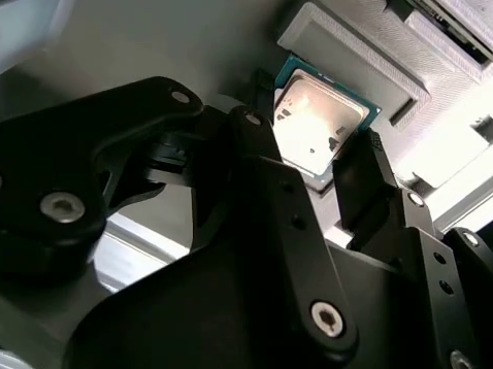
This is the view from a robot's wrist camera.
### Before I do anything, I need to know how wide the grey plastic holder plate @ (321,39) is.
A gripper closing on the grey plastic holder plate @ (321,39) needs an opening of about 1.7 cm.

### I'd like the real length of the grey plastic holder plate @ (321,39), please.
Taking its longest dimension, the grey plastic holder plate @ (321,39) measures about 5.6 cm.

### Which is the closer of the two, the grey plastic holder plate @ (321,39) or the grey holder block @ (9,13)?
Of the grey plastic holder plate @ (321,39) and the grey holder block @ (9,13), the one in front from the camera's view is the grey holder block.

